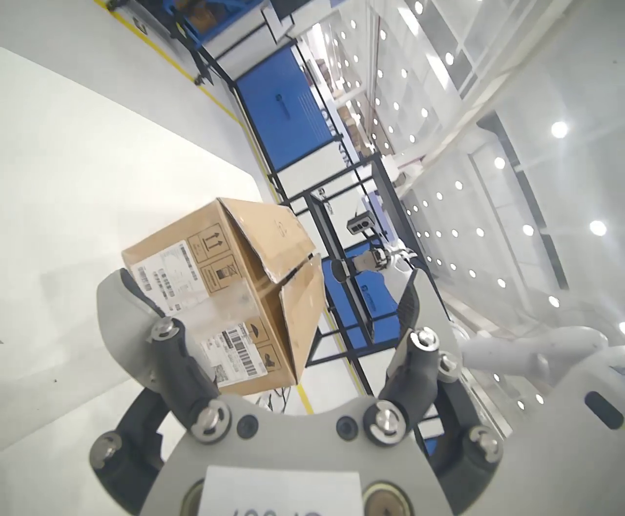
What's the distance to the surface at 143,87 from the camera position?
153 cm

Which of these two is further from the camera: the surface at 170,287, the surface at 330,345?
the surface at 330,345

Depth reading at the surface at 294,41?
305 cm

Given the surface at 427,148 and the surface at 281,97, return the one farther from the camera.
the surface at 427,148

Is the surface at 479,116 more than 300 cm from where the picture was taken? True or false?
true

